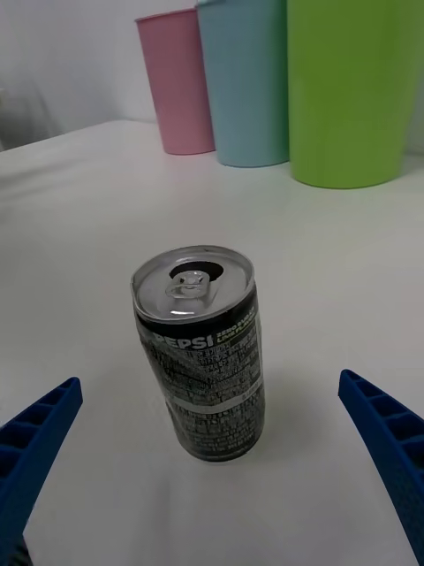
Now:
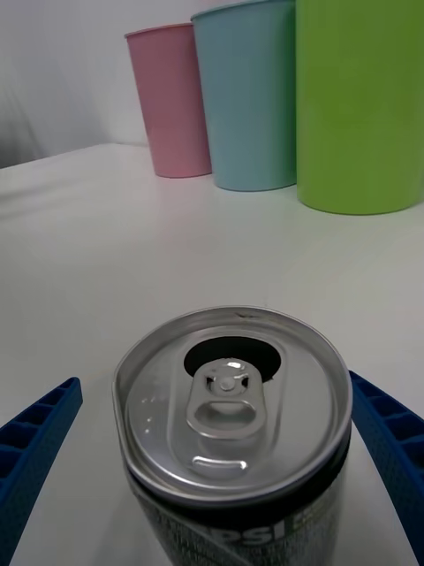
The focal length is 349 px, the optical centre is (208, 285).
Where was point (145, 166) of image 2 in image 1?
[154, 143]
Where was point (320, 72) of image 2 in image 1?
[306, 61]
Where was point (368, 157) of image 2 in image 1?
[348, 137]
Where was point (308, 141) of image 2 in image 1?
[298, 123]
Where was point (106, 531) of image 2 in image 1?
[125, 403]
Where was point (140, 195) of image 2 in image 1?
[150, 171]
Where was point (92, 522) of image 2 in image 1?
[115, 398]
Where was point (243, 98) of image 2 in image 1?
[242, 82]
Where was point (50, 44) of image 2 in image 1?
[63, 20]
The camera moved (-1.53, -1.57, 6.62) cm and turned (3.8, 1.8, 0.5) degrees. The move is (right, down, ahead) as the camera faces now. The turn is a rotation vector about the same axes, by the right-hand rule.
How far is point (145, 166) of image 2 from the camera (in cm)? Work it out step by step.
In image 1: (154, 143)
Lens distortion: small
With the camera's turn undone = (154, 143) rotated by (-3.8, -1.8, -0.5) degrees = (143, 169)
Disparity in y = 169 − 166 = 3 px, too small to triangulate
Depth by eye ≈ 73.9 cm
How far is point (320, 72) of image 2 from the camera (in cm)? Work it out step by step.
In image 1: (306, 61)
Lens distortion: small
With the camera's turn undone = (306, 61) rotated by (-3.8, -1.8, -0.5) degrees = (289, 93)
Disparity in x = 289 − 320 = -31 px
Pixels from centre = 289 − 208 = 81 px
Depth = (focal length × move right − pixels from centre × move ahead) ÷ disparity = (349 × (-1.53) − 81 × 6.62) ÷ (-31) = (-533.97 − 536.22) ÷ (-31) = -1070.19 ÷ (-31) = 34.5 cm
